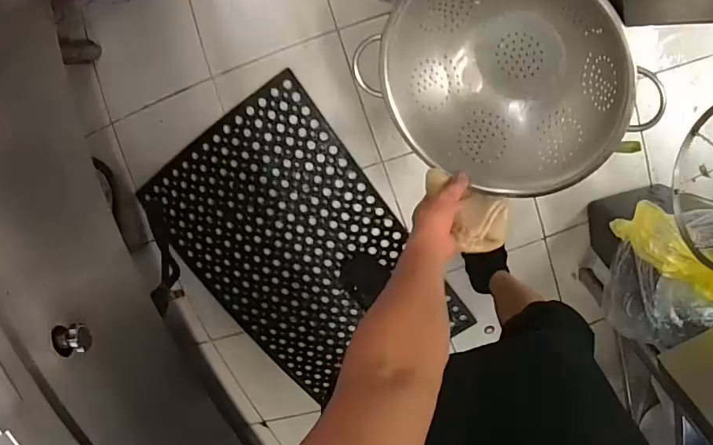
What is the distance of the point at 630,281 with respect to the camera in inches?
29.88

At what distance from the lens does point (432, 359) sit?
421mm

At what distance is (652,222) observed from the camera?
0.667m

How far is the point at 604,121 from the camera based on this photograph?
0.548 m

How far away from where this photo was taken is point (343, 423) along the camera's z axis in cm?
34.1

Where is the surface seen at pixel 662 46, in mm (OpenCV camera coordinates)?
(724, -415, 933)

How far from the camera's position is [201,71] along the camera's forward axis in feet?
3.290

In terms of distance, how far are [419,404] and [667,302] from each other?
0.537 metres

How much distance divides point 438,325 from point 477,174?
0.879ft

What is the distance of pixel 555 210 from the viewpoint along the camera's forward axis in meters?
1.040

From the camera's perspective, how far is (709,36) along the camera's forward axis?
34.32 inches

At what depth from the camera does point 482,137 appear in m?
0.686

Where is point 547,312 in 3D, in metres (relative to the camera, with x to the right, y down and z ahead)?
(0.279, 0.142, 0.679)

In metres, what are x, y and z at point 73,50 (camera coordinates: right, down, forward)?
(-0.682, -0.354, 0.934)
